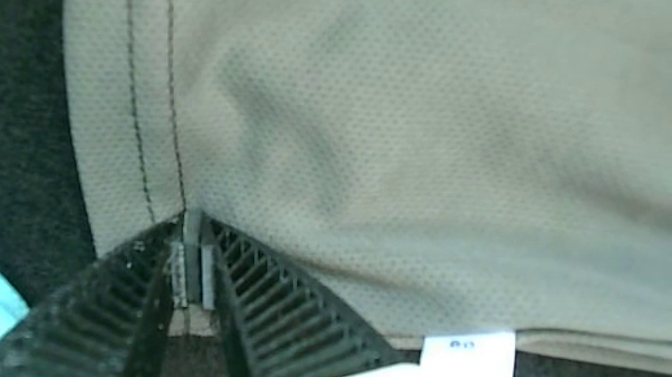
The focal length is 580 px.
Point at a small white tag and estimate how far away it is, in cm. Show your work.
Pixel: (467, 356)
Edges: (420, 362), (514, 362)
Apparent span = 514 - 420 = 94 px
True span ≈ 2.5 cm
Distance = focal length × true span / apparent span = 580 × 2.5 / 94 = 15.4 cm
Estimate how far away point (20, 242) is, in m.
0.14
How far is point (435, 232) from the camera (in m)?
0.15
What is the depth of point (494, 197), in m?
0.16
